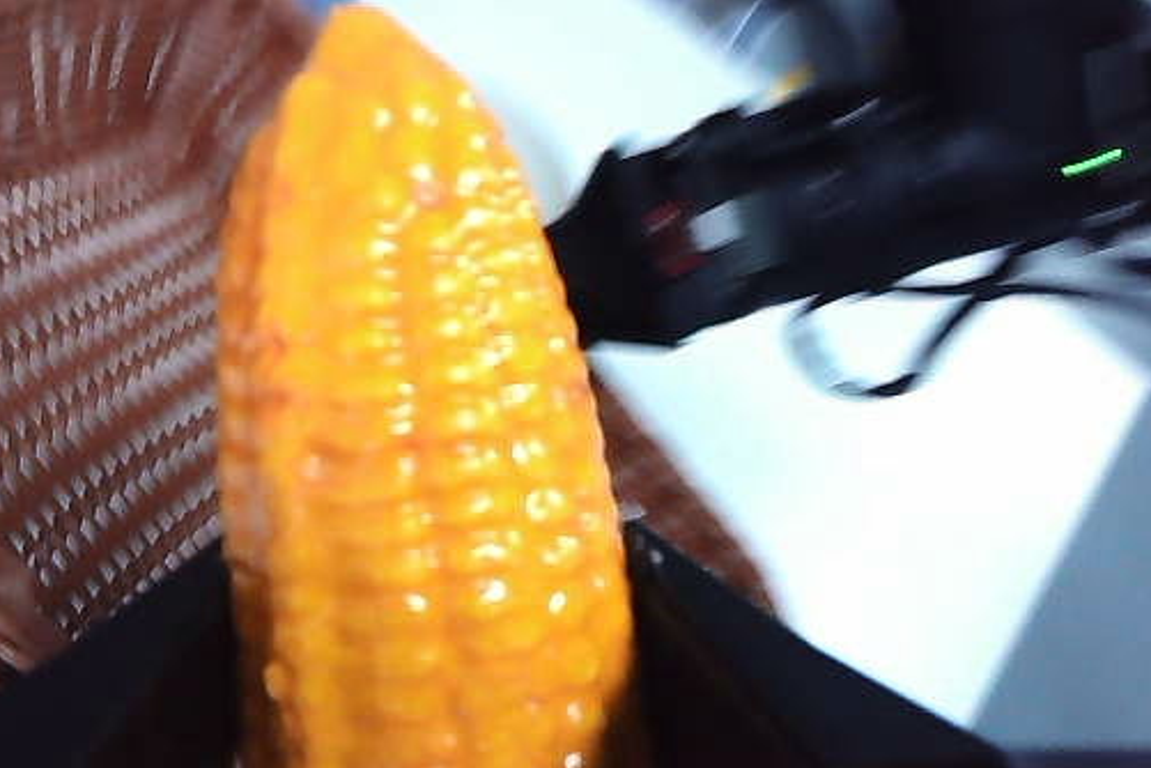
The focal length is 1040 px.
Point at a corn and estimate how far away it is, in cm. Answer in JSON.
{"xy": [444, 743], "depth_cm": 9.4}
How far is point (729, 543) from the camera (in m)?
0.332
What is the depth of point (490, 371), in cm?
10.1
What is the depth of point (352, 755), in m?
0.094
